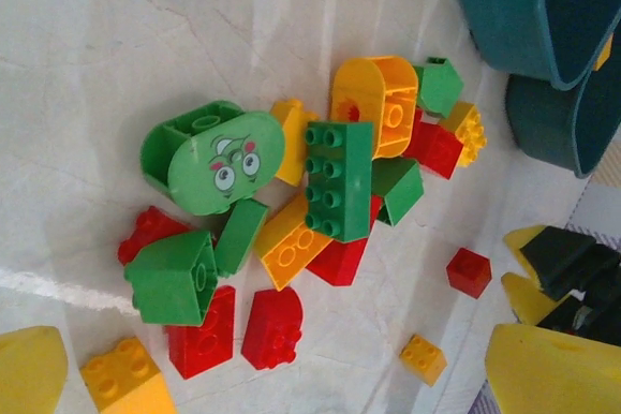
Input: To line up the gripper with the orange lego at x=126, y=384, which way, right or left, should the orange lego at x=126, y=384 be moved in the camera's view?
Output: right
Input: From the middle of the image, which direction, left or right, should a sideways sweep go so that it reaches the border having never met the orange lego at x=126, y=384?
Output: right
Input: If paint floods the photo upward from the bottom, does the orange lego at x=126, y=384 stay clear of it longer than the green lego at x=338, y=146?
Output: no
